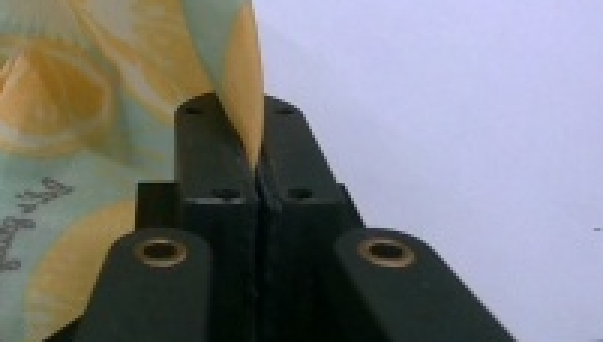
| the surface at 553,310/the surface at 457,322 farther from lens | the surface at 553,310 |
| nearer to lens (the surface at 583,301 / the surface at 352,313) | the surface at 352,313 |
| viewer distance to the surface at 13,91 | 0.138m |
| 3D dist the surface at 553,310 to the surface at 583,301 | 0.015m |
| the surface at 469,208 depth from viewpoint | 0.274m |
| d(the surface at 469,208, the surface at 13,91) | 0.189m |
